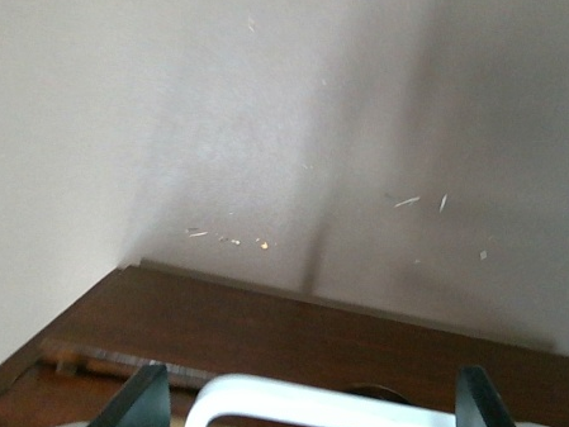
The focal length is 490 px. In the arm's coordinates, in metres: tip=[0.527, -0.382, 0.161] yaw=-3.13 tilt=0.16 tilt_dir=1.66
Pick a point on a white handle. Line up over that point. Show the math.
White handle: at (314, 409)
Where the gripper would land: (324, 225)
Offset right in the picture ≈ 0.000 m
Offset up in the picture ≈ -0.023 m
Picture right, in the arm's axes = (cos(yaw), sin(yaw)) = (cos(-3.13), sin(-3.13)) = (-1.000, -0.012)
Picture up, in the arm's axes = (-sin(yaw), cos(yaw)) = (0.012, -1.000)
Move = offset right · picture right + offset up · picture up = 0.000 · (-1.000, -0.012) + (-0.023) · (0.012, -1.000) = (0.000, 0.023) m
Goal = tip + move = (0.527, -0.382) + (0.000, 0.023) = (0.527, -0.359) m
Distance to move = √(0.000² + 0.023²) = 0.023 m
Lined up already (within 0.02 m)? 0.023 ≥ 0.02, so no
